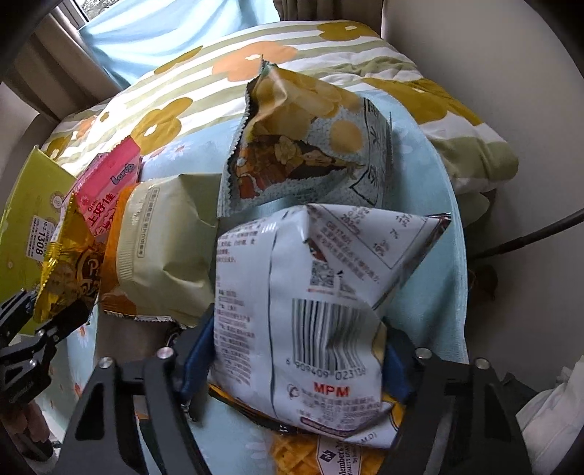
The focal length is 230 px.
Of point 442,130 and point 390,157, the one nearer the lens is point 390,157.
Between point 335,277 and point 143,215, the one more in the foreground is point 335,277.
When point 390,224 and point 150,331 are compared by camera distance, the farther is point 150,331.
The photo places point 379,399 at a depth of 6 centimeters.
